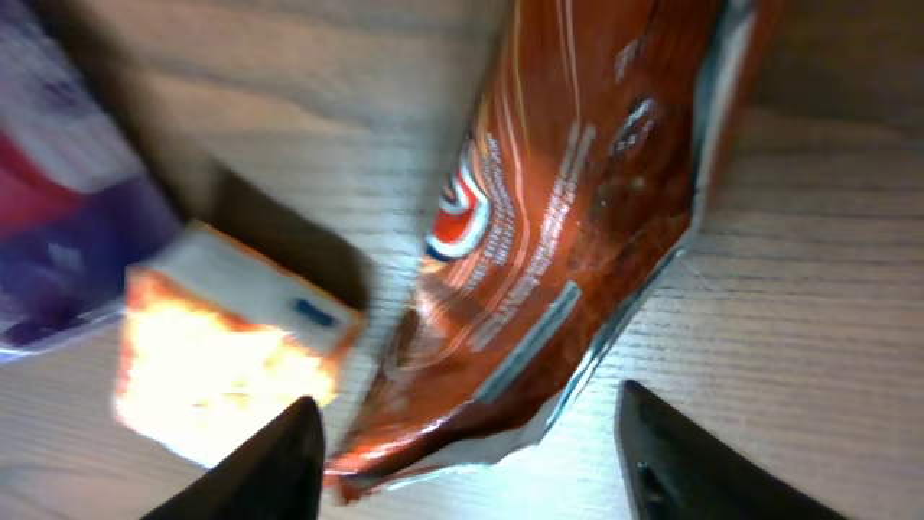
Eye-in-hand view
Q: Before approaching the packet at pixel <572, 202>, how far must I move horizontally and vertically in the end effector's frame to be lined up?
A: The gripper should go 2.3 cm right and 4.3 cm up.
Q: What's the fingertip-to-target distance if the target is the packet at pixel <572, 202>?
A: My estimate: 5.1 cm.
